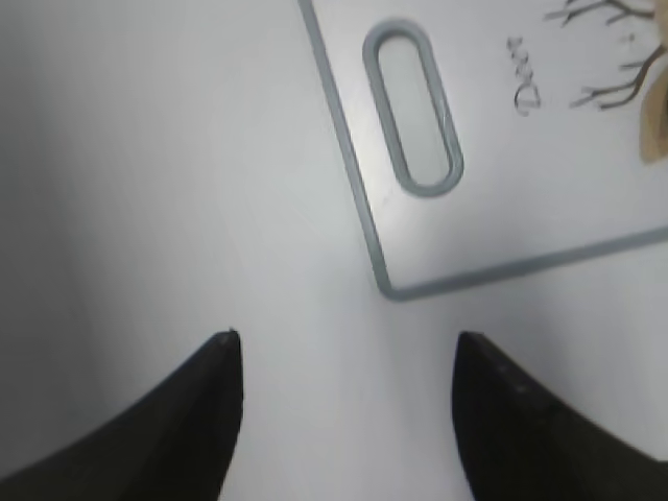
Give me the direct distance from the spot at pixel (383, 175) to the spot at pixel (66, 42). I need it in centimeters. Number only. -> 22.6
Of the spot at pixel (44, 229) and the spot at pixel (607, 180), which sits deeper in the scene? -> spot at pixel (44, 229)
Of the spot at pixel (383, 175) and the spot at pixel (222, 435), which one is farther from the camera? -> spot at pixel (383, 175)
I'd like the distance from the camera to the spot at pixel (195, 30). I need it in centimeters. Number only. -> 32.4
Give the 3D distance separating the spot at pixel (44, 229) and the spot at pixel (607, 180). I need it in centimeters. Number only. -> 35.3
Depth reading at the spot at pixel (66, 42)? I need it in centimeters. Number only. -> 33.7
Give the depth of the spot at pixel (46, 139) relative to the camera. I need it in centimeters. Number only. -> 34.2
